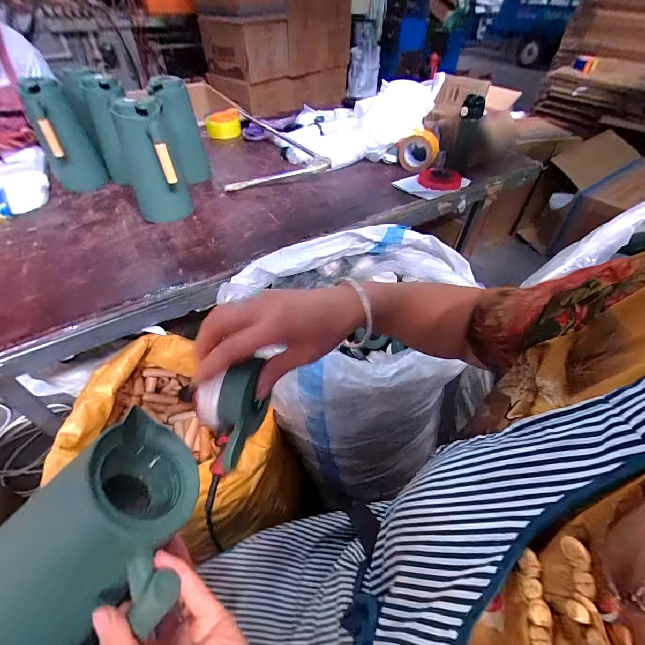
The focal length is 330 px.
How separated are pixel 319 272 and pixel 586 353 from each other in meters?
0.621

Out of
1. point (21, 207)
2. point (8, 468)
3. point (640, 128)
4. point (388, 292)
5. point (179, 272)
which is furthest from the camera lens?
point (640, 128)

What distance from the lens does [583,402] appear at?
196mm

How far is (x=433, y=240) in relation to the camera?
692 millimetres

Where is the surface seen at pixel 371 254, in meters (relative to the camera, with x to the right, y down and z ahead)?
(0.111, -0.155, 0.752)

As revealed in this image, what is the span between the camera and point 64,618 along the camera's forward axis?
0.281 metres

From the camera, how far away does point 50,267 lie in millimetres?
730

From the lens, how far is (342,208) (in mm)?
1035

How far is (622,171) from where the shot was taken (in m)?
1.646

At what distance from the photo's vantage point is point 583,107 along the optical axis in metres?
2.035

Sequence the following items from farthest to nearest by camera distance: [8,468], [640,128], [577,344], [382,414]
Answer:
[640,128] > [8,468] > [382,414] > [577,344]

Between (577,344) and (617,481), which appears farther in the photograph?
(577,344)

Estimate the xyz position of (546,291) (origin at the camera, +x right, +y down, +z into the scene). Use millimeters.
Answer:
(193, -27, 286)

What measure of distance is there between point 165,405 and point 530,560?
0.796 metres

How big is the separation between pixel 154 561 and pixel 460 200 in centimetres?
111.1

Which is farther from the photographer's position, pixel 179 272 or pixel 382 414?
pixel 179 272

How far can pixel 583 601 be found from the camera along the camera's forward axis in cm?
13.9

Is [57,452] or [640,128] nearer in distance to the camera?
[57,452]

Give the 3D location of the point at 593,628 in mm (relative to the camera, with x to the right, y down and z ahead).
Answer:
(110, 124, 134)

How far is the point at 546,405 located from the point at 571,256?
0.599 meters

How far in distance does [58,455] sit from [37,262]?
42.2 centimetres

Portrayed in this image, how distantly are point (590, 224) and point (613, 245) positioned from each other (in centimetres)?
131.8

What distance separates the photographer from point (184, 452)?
30.6 centimetres
